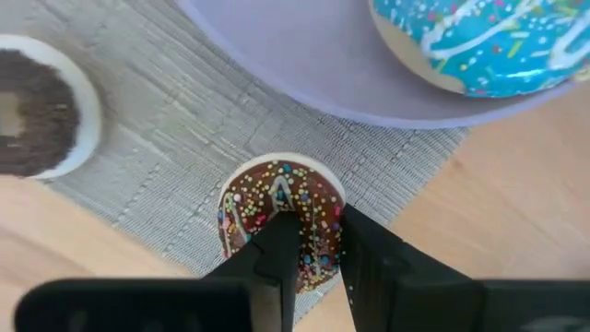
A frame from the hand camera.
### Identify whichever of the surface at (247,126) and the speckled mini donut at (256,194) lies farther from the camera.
The surface at (247,126)

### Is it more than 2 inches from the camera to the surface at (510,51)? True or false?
True

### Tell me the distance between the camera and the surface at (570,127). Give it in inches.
5.4 inches

